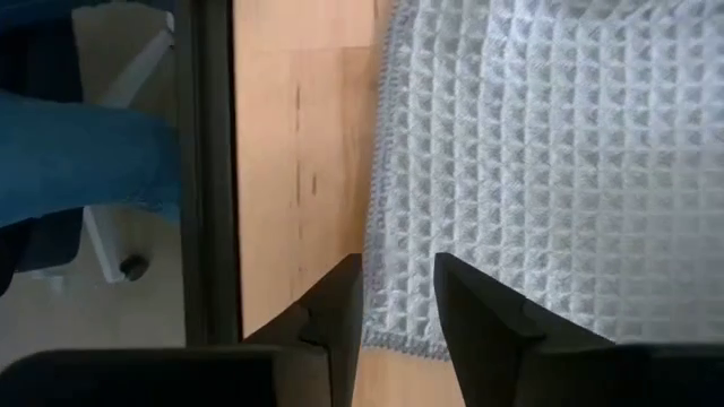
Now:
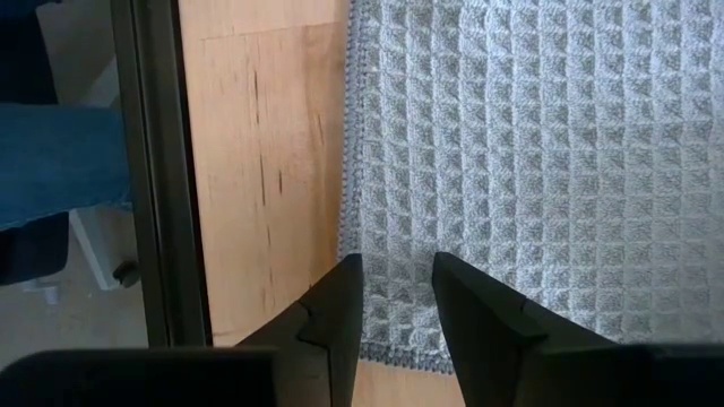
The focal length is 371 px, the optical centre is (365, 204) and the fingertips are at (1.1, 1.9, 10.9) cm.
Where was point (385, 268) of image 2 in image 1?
[405, 266]
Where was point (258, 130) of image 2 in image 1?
[297, 137]
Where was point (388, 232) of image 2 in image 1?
[410, 233]
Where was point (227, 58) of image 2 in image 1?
[274, 71]
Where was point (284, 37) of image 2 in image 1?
[325, 56]
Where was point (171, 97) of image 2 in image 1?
[221, 105]
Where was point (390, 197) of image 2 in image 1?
[413, 202]
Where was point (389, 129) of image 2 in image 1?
[415, 142]
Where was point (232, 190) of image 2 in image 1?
[269, 190]
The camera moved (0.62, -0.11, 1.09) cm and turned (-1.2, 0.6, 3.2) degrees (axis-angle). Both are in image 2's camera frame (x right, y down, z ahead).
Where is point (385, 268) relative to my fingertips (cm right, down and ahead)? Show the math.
Same point in image 1: (405, 266)
Lens distortion: small
With the camera's turn undone = (405, 266) rotated by (1.2, -0.6, -3.2) degrees = (404, 256)
Shift in x = 404 - 385 = 19 px
Pixels from centre = 404 - 365 = 39 px
Depth = (focal length · move right - pixels from centre · move ahead) / shift = (371 · 0.62 - 39 · 1.09) / 19 = (230.02 - 42.51) / 19 = 187.51 / 19 = 9.9 cm
Right of the camera = (x - centre x) · depth / focal length = (385 - 365) · 9.9 / 371 = 0.5 cm
Down from the camera = (y - centre y) · depth / focal length = (268 - 204) · 9.9 / 371 = 1.7 cm
From the fingertips = (right, down, depth) - fingertips = (0.5, 1.7, 9.9) - (1.1, 1.9, 10.9) = (-0.6, -0.2, -1.0) cm
Between the fingers? yes
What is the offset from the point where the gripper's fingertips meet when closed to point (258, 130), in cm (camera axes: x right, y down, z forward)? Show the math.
Same point in image 1: (297, 137)
Lens distortion: small
With the camera's turn undone = (297, 137) rotated by (1.2, -0.6, -3.2) degrees = (289, 133)
Shift in x = 289 - 258 = 31 px
Pixels from centre = 289 - 365 = -76 px
Depth = (focal length · move right - pixels from centre · move ahead) / shift = (371 · 0.62 - (-76) · 1.09) / 31 = (230.02 - (-82.84)) / 31 = 312.86 / 31 = 10.1 cm
Right of the camera = (x - centre x) · depth / focal length = (258 - 365) · 10.1 / 371 = -2.9 cm
Down from the camera = (y - centre y) · depth / focal length = (130 - 204) · 10.1 / 371 = -2.0 cm
From the fingertips = (right, down, depth) - fingertips = (-2.9, -2.0, 10.1) - (1.1, 1.9, 10.9) = (-4.0, -3.9, -0.8) cm
Between the fingers? no
